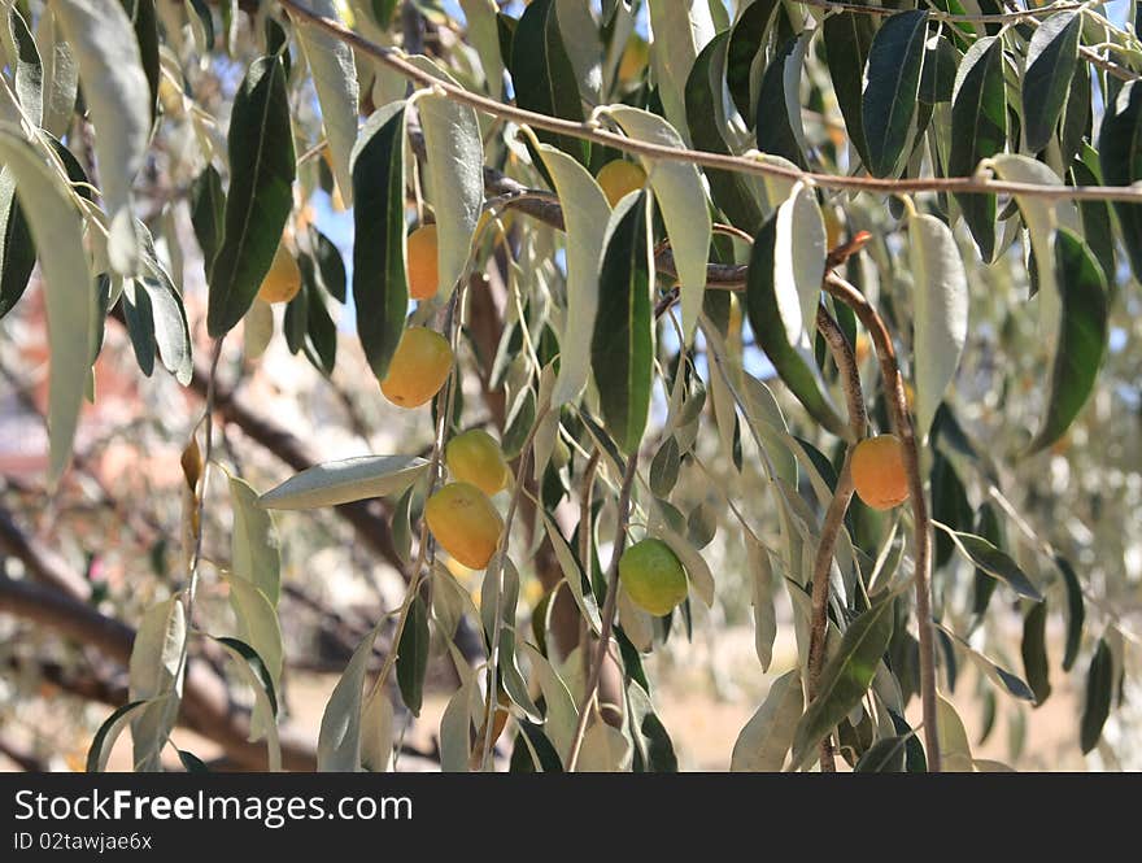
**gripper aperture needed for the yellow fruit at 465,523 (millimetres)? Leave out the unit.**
15

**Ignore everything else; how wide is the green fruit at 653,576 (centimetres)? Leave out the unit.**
1.3

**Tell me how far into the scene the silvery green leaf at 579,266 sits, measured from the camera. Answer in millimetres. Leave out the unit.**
368

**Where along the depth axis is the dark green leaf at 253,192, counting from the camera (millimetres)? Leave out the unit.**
384

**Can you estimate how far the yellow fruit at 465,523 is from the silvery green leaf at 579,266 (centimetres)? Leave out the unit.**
8.6

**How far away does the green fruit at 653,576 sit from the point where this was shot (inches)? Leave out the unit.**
17.3

